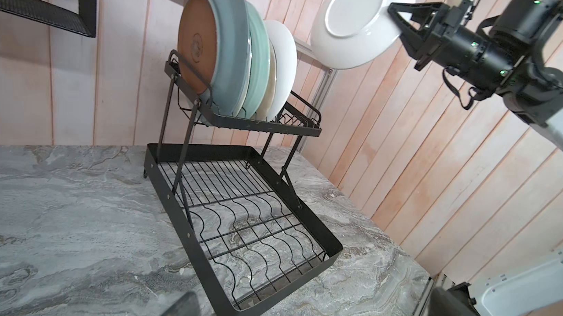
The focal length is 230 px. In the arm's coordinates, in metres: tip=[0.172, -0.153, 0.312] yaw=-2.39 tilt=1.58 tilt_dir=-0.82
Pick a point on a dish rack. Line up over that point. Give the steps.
Dish rack: at (259, 244)
Where the gripper would land: below the image
Offset right in the image ≈ 0.006 m
Offset up in the image ≈ 0.331 m
Image right, in the arm's axes = (cos(yaw), sin(yaw)) = (cos(-2.39), sin(-2.39)) = (-0.731, -0.683)
Image up, in the arm's axes = (-sin(yaw), cos(yaw)) = (0.683, -0.731)
Move = offset right · image right + offset up · image up = 0.006 · (-0.731, -0.683) + 0.331 · (0.683, -0.731) = (0.222, -0.246) m
Goal = tip + move = (0.172, -0.153) + (0.222, -0.246) = (0.394, -0.399) m
Distance to move = √(0.222² + (-0.246)²) = 0.331 m
Lined up already (within 0.02 m)? 0.331 ≥ 0.02, so no
